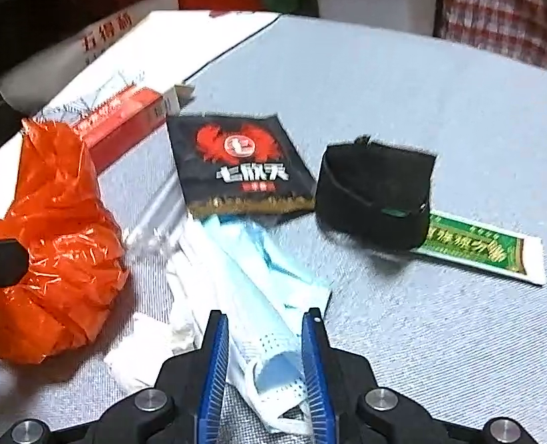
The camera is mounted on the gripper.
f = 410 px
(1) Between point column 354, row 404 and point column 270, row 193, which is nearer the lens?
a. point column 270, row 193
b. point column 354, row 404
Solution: b
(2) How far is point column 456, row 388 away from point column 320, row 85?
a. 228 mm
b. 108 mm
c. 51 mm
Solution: a
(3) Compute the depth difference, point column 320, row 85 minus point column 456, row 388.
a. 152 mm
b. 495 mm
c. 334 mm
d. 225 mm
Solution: a
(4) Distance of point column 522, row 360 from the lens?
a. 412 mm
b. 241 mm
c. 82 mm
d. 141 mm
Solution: d
